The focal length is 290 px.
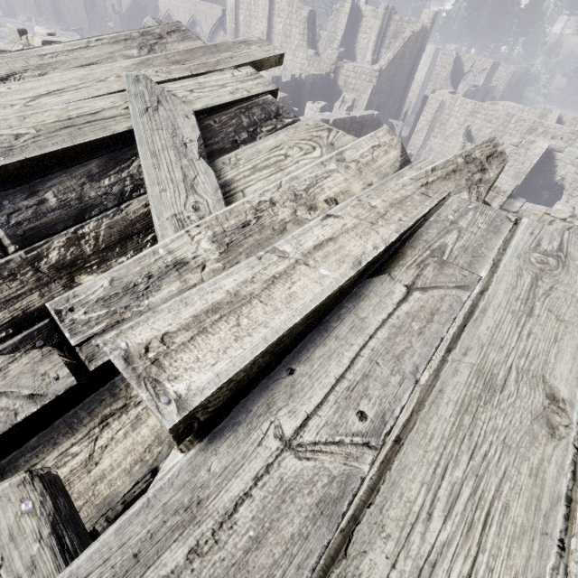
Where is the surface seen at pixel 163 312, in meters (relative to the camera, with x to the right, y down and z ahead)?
(-0.61, 0.11, 1.41)

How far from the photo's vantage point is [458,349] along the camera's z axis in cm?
151

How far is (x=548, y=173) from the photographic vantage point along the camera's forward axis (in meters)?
22.4

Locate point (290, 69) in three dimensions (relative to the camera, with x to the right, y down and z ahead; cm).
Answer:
(15, -2478, 3256)

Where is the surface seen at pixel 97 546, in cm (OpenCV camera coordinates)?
(-60, 81, 90)

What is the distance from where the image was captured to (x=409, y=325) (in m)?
1.57

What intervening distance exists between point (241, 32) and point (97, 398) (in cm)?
4479

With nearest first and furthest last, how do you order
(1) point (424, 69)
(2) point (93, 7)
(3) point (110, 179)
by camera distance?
(3) point (110, 179) → (2) point (93, 7) → (1) point (424, 69)

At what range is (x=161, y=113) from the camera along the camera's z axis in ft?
9.02

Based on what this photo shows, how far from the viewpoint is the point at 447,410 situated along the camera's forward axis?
128 cm

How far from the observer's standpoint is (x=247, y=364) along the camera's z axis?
1222 millimetres

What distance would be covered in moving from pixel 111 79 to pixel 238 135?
1.44m

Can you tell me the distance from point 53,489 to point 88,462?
411 mm

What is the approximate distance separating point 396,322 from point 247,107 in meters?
2.98

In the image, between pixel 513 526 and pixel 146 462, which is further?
pixel 146 462

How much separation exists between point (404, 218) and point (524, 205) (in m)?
15.0

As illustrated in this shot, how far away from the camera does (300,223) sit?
94.4 inches

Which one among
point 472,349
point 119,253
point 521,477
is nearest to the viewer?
point 521,477

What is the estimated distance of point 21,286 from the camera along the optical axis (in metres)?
1.93

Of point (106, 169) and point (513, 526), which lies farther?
point (106, 169)

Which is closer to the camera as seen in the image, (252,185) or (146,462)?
(146,462)

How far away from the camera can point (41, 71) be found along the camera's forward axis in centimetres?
292

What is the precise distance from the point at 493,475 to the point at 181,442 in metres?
1.21
